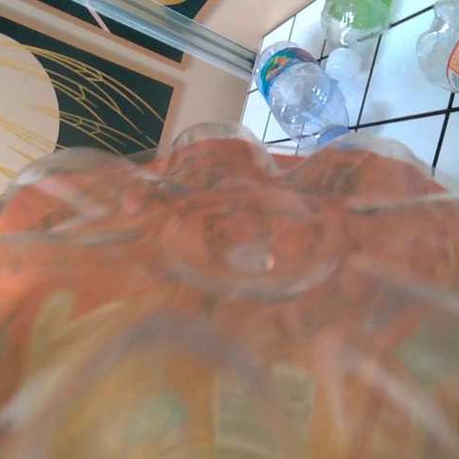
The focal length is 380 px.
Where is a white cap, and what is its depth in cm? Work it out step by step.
Pixel: (344, 62)
Opposite edges: (326, 64), (361, 64)
Size in pixels = 361 - 326 = 35 px
Real size ≈ 3.5 cm
Distance from the camera = focal length * real size / size in pixels = 380 * 3.5 / 35 = 38.0 cm
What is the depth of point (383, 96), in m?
0.353
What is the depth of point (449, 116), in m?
0.284
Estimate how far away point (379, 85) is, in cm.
36.1
